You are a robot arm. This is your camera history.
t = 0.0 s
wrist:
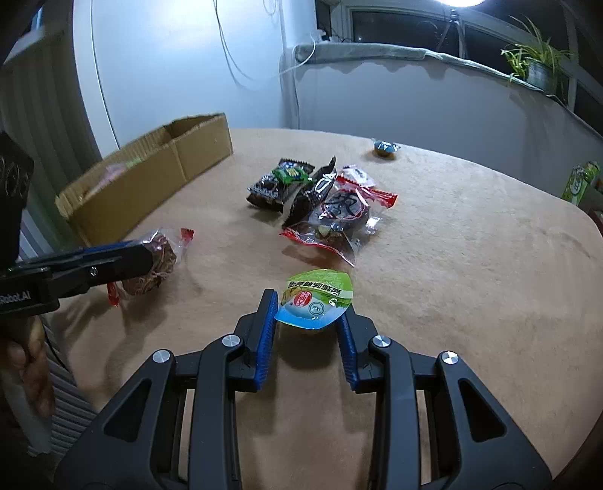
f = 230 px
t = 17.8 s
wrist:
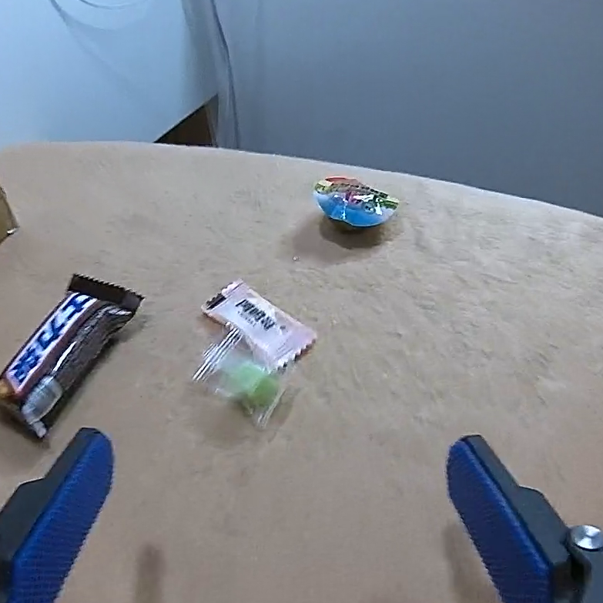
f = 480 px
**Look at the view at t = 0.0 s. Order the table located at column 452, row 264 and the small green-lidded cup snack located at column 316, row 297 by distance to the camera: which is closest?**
small green-lidded cup snack

